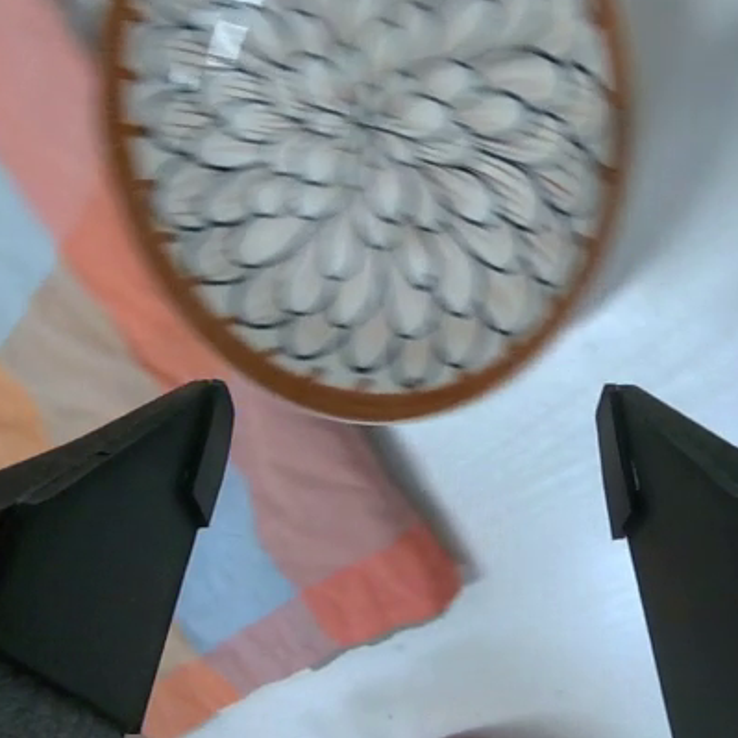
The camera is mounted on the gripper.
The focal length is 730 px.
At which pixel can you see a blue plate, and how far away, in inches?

Not in this picture.

